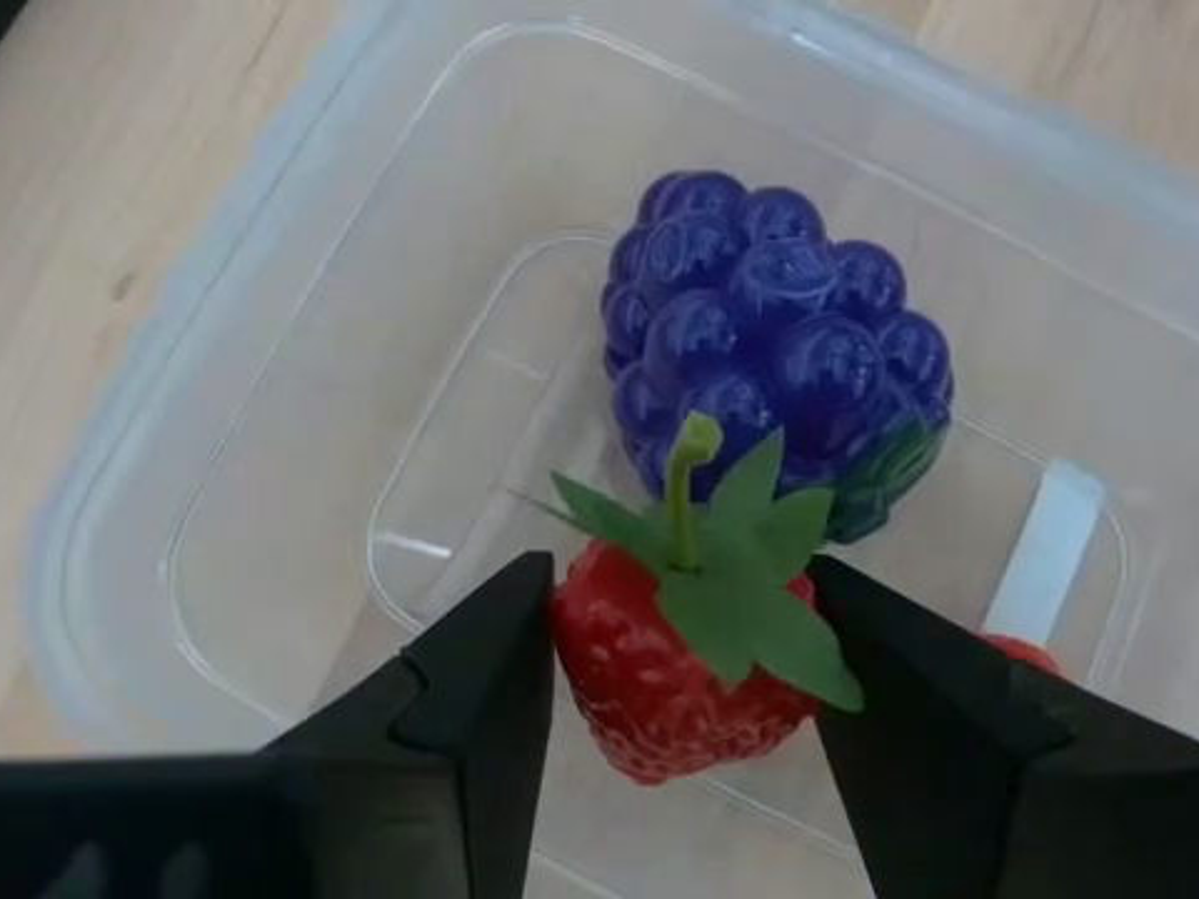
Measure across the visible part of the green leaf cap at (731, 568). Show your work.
True size ≈ 2.3 cm
Edge pixels: (673, 625), (815, 488)
Size in pixels = √((815 − 673)² + (625 − 488)²) = 197 px
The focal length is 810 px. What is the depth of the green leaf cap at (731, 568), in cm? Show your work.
Distance = focal length × true size ÷ size in pixels = 810 × 2.3 ÷ 197 = 9.5 cm
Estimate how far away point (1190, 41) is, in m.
0.168
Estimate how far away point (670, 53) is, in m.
0.161
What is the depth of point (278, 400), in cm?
14.6
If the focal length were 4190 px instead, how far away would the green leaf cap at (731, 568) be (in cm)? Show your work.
Distance = focal length × true size ÷ size in pixels = 4190 × 2.3 ÷ 197 = 48.9 cm
